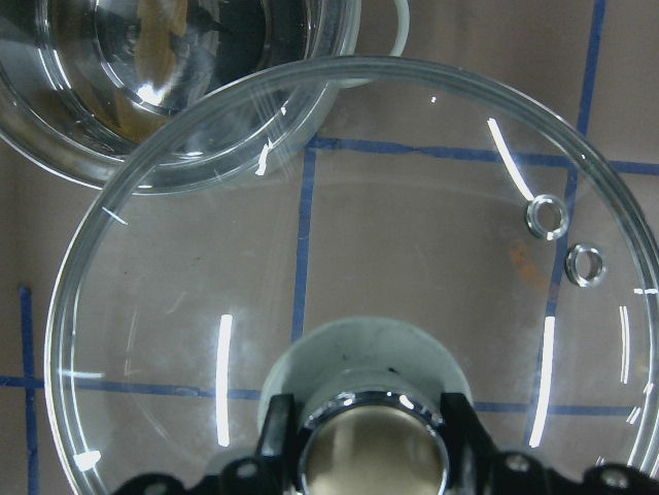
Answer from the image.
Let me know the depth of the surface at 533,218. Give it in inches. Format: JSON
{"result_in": 17.0}
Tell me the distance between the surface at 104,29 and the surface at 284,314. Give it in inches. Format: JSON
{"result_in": 10.5}
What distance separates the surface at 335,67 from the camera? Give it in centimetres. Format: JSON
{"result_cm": 17.2}
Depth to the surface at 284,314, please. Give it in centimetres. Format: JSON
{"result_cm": 42.1}
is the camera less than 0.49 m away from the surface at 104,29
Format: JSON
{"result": true}
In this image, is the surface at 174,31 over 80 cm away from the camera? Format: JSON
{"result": false}
